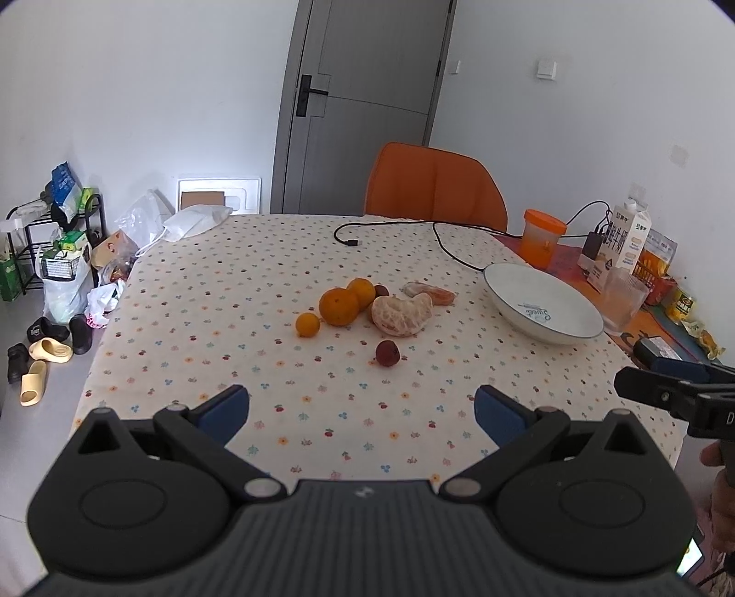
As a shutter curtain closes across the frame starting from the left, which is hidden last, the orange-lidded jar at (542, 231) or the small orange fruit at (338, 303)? the orange-lidded jar
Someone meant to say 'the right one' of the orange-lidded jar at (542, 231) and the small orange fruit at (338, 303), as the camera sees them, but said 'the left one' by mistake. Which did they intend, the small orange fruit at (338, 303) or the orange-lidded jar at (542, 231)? the orange-lidded jar
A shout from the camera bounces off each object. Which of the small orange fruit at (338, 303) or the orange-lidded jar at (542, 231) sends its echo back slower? the orange-lidded jar
